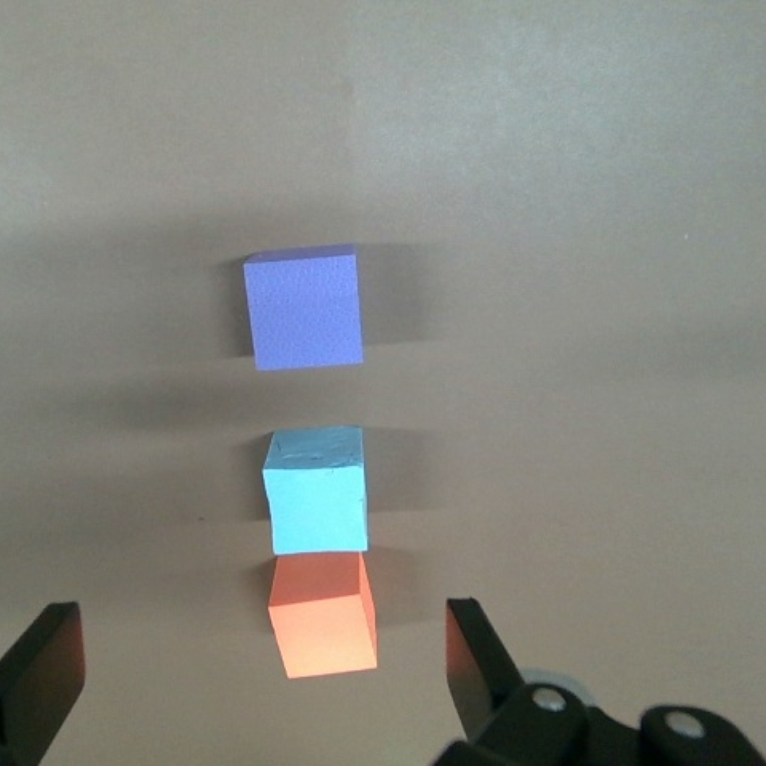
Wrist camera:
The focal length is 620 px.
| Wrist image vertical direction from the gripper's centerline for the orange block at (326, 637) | Down. |
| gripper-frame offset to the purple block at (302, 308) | Right 0.4 in, up 3.2 in and forward 7.0 in. |
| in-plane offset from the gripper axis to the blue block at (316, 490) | Right 0.8 in and down 1.1 in. |
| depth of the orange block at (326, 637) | 15.9 in. |
